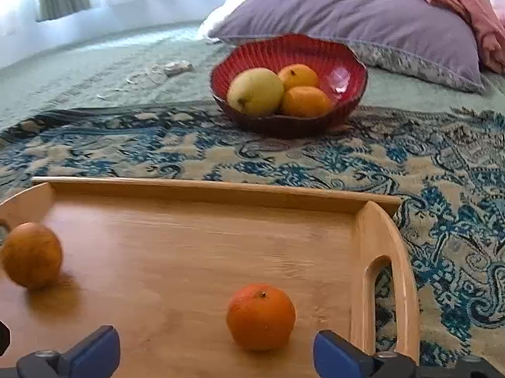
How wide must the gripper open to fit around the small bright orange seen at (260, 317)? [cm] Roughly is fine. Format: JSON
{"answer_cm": 4}
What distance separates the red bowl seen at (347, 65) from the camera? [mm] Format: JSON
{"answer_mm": 495}
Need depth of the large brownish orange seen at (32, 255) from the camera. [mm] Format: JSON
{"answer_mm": 265}
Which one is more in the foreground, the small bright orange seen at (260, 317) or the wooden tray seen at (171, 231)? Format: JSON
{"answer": "small bright orange"}
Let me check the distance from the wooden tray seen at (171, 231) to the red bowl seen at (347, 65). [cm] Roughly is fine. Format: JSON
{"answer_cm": 37}
